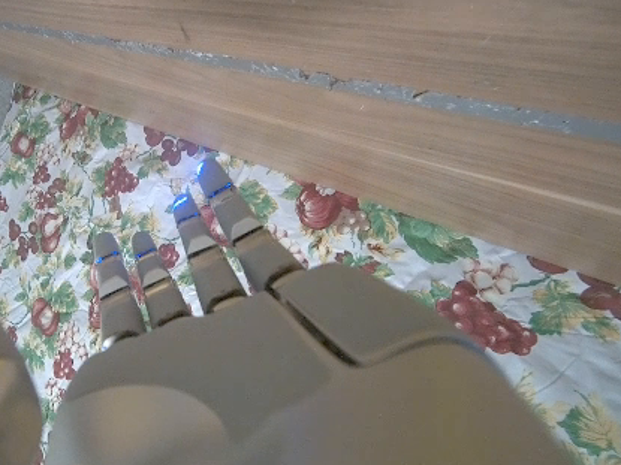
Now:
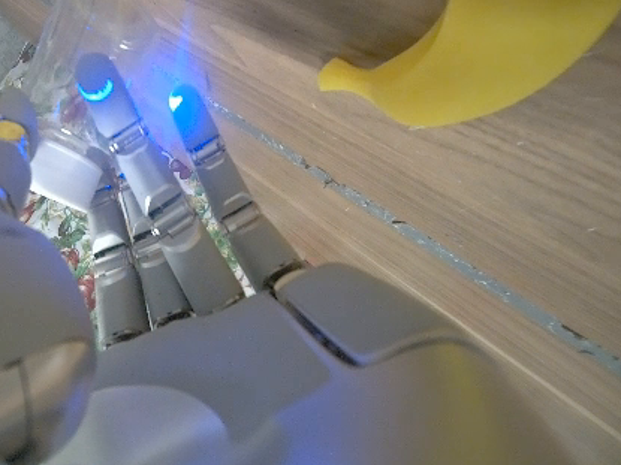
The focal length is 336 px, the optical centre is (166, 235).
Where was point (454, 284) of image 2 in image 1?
[501, 141]
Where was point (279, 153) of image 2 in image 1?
[274, 77]
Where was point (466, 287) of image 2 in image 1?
[516, 138]
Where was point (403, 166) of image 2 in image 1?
[405, 22]
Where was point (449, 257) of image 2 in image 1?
[487, 109]
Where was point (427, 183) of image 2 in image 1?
[437, 28]
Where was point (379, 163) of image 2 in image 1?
[379, 32]
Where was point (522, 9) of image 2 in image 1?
out of view
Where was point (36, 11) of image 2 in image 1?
[13, 44]
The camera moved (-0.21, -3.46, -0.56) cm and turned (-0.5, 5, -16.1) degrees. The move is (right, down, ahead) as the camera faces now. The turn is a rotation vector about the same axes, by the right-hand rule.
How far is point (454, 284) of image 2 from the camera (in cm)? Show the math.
In image 1: (501, 141)
Lens distortion: small, but non-square pixels can throw off triangulation
Depth ≈ 27.0 cm
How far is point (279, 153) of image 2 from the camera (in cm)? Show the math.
In image 1: (274, 77)
Lens distortion: small, but non-square pixels can throw off triangulation
Depth ≈ 31.8 cm
